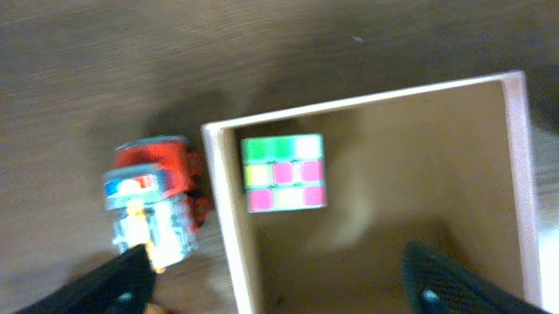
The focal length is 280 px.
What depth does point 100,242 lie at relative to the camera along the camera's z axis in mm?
280

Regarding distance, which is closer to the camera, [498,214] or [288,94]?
[498,214]

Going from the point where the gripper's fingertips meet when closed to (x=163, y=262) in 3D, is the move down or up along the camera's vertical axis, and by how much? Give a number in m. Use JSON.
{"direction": "down", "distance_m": 0.044}

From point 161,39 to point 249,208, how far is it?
0.589 feet

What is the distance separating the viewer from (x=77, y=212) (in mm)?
278

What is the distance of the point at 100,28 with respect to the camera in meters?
0.26

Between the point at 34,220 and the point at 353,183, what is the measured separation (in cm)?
31.6

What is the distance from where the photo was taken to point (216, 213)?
276 millimetres

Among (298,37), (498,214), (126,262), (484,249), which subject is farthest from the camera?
(298,37)

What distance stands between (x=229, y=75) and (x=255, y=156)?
3.85 inches

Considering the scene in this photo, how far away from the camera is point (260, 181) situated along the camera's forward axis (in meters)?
0.21

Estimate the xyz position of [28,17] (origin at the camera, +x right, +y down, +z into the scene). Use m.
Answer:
(-0.235, -0.131, 0.262)

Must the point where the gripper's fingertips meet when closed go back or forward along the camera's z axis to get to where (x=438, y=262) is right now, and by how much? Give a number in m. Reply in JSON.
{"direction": "back", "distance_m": 0.019}

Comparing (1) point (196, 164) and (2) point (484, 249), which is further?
(1) point (196, 164)

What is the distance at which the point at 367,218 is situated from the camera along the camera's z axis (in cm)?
27.3

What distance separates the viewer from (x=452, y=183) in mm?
248

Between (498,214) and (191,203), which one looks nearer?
(498,214)

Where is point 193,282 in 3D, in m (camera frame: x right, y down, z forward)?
(-0.087, 0.125, 0.282)

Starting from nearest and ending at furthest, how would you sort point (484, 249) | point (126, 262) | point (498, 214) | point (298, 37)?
1. point (126, 262)
2. point (498, 214)
3. point (484, 249)
4. point (298, 37)

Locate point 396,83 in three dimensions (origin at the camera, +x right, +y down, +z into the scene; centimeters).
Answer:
(10.8, -6.9, 26.3)

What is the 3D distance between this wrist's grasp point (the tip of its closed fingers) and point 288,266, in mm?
197

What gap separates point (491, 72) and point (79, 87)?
387 millimetres

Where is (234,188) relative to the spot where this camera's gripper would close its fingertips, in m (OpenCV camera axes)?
(-0.031, -0.012, 0.102)

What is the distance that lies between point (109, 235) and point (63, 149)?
9.5 centimetres

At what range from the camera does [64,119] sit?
270 millimetres

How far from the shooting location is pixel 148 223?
204 mm

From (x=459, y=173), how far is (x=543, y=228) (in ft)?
0.42
